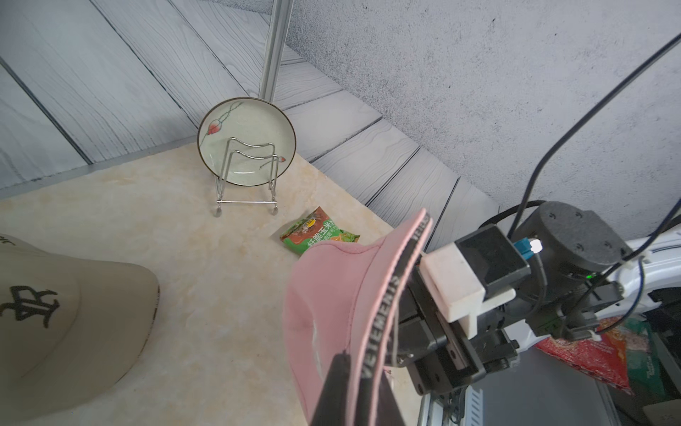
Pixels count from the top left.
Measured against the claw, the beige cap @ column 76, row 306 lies left.
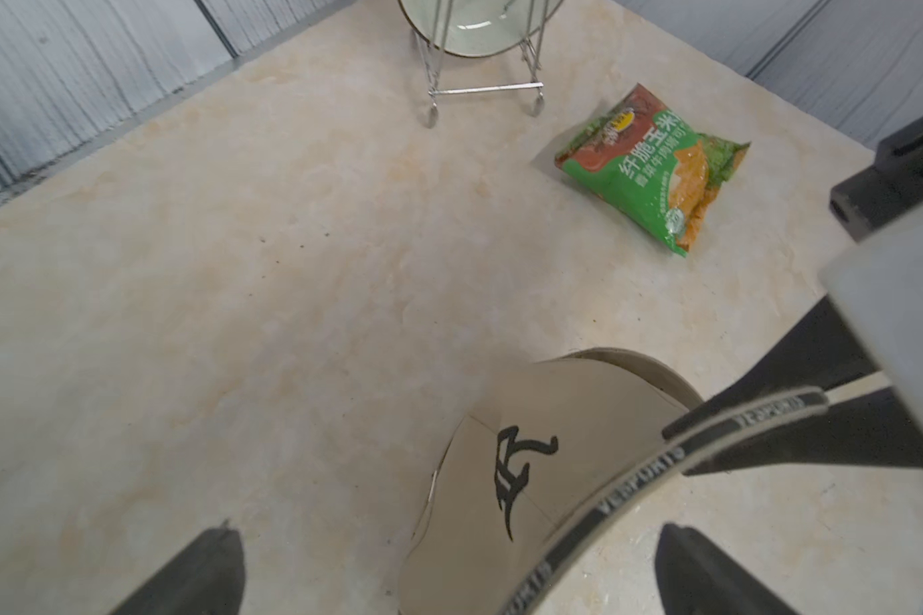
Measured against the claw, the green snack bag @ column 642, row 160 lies right.
